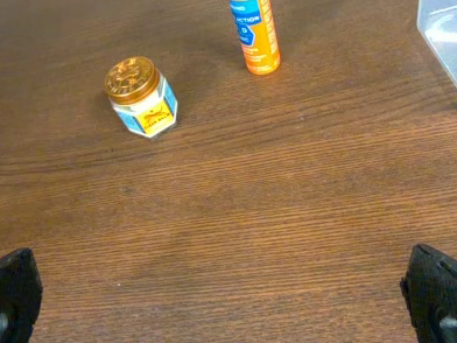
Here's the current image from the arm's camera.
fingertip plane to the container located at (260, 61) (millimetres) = 221
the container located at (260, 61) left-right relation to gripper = right
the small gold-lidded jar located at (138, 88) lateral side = left
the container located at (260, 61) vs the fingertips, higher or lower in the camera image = higher
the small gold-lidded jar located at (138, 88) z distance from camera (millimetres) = 261
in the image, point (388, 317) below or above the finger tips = below
